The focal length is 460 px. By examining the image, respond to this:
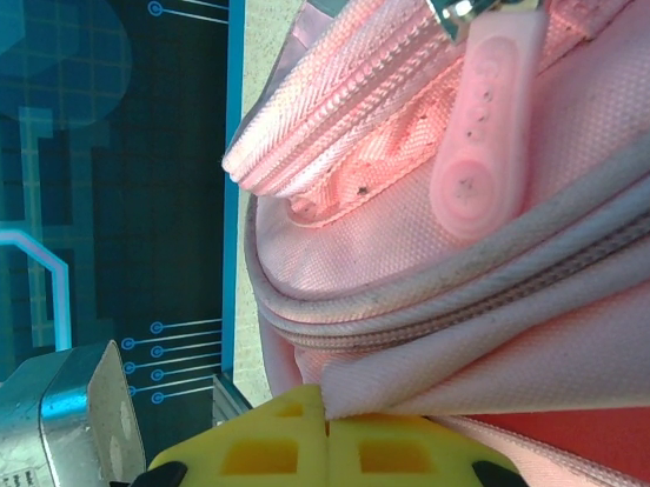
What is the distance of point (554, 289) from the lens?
6.4 centimetres

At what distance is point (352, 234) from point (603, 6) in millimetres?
53

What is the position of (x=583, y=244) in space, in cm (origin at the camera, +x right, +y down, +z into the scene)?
(3.4, 0.0, 6.1)

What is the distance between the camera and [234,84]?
61.6 cm

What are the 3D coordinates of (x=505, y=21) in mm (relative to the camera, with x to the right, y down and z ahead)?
(27, -33, 67)

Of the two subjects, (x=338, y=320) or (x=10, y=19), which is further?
(x=10, y=19)

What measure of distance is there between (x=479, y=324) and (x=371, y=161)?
0.036m

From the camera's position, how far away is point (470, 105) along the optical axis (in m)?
0.069

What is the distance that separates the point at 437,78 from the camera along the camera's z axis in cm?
7.6

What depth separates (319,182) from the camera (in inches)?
3.64

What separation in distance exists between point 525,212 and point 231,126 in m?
0.611

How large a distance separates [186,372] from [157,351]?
6.0cm

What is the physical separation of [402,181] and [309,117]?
0.021m

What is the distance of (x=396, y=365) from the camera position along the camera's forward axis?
2.81 inches

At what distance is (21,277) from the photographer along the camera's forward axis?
0.563m

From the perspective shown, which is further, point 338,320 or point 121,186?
point 121,186

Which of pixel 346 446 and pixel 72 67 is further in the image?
pixel 72 67

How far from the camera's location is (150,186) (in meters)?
0.621

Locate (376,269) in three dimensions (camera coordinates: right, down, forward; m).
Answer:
(0.009, 0.004, 0.078)

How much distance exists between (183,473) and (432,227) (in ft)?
0.165

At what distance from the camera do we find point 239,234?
608mm
